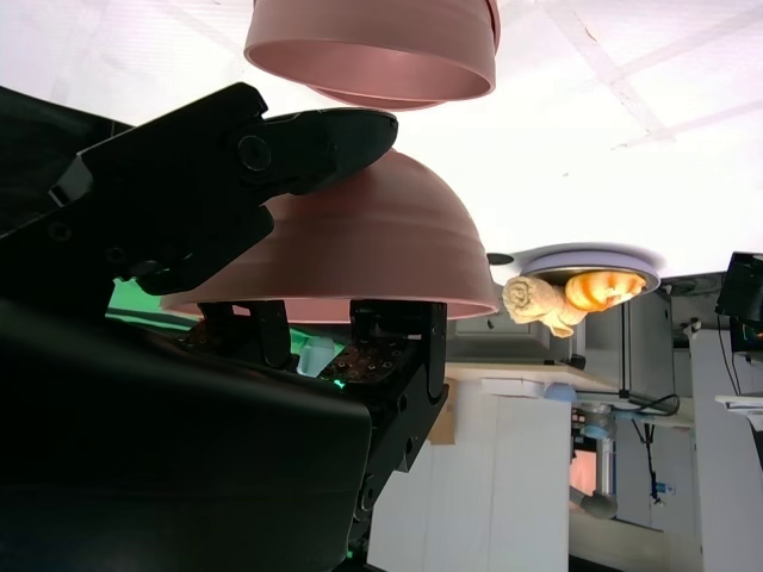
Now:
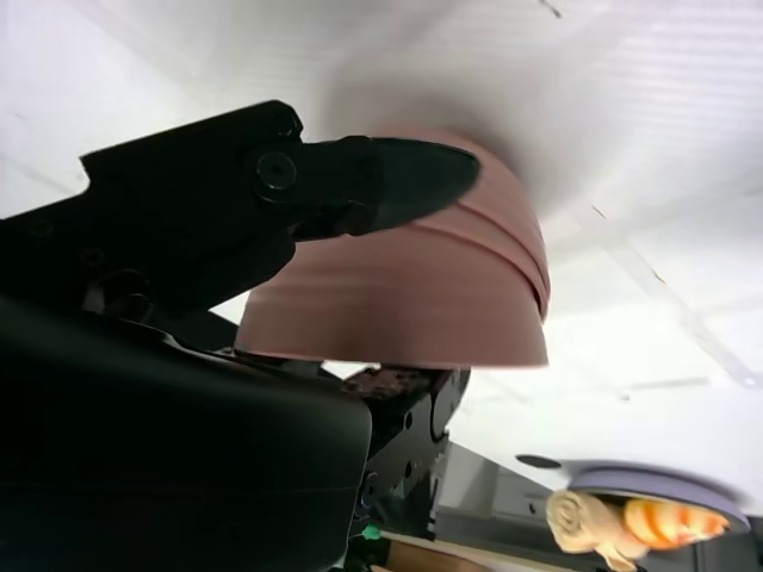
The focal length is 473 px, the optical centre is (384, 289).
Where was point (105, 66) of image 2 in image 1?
out of view
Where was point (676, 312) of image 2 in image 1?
[605, 73]
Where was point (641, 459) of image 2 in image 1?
[579, 238]
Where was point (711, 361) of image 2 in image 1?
[634, 122]
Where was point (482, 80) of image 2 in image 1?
out of view
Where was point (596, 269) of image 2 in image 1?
[538, 35]
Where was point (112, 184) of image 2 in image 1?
on the gripper
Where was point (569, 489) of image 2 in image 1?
[520, 275]
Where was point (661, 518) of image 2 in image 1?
[593, 286]
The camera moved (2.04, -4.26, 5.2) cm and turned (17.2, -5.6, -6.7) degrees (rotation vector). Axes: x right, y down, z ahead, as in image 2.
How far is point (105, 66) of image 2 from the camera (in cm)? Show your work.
Match in image 1: out of view, so can't triangulate
Estimated depth ≈ 22.3 cm
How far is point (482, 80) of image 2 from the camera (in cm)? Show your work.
Match in image 1: out of view, so can't triangulate
Estimated depth ≈ 17.9 cm
